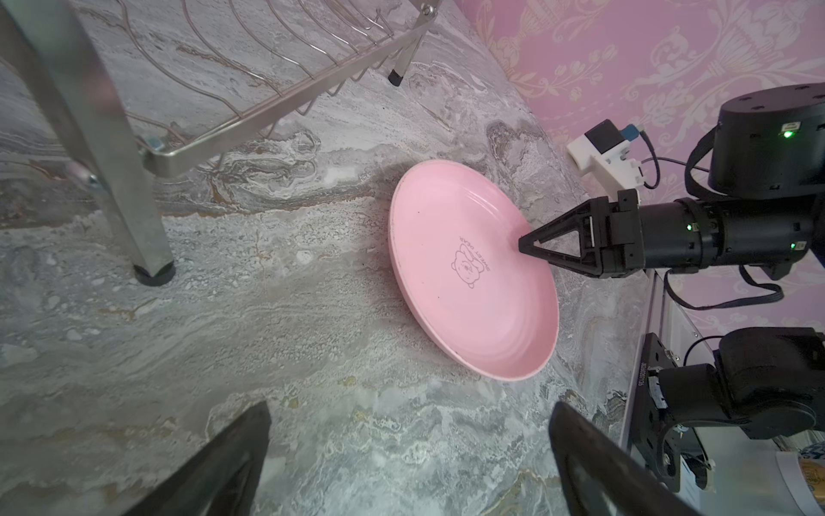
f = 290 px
Query: which way to nudge the arm for the pink plate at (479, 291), left or right
Result: right
Query: Straight-line distance, gripper fingertips to the dish rack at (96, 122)? In centimetres, please. Just the number.
Result: 11.6
Query: Along the approach direction, how far is the pink plate past the fingertips? In centimetres, please. Just the number.
Result: 17.3
